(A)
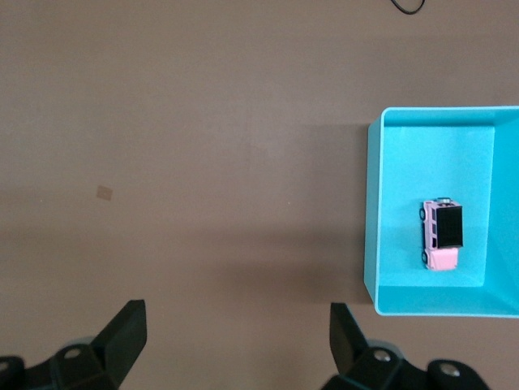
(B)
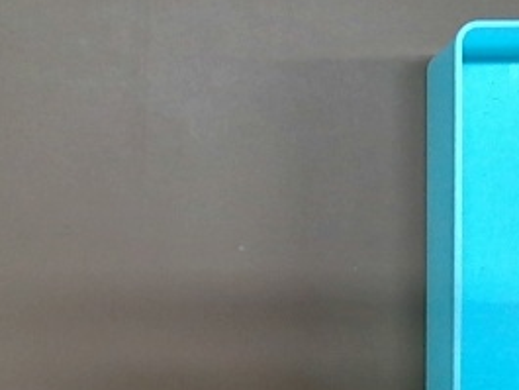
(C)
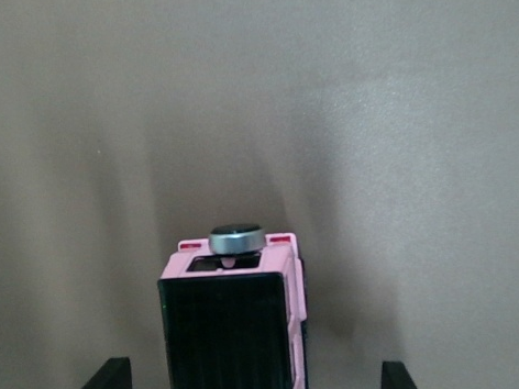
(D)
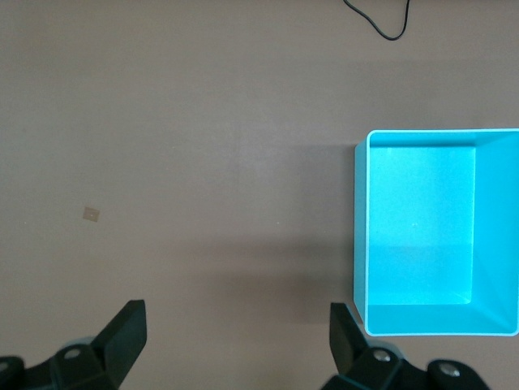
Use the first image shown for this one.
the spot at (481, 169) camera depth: 56.2 centimeters
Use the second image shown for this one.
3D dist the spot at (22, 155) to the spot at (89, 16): 11.8 centimeters
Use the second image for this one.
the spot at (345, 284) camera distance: 58.9 centimeters
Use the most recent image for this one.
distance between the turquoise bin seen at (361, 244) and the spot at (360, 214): 4.8 centimeters
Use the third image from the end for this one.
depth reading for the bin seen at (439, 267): 54.0 centimeters
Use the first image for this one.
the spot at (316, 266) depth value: 59.2 centimeters
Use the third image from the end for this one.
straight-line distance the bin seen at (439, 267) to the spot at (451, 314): 4.6 centimeters
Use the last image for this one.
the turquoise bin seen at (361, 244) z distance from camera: 51.9 centimeters
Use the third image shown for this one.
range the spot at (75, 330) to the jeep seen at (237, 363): 10.4 centimeters
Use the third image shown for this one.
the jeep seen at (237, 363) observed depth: 13.6 centimeters
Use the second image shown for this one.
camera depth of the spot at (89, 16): 56.8 centimeters
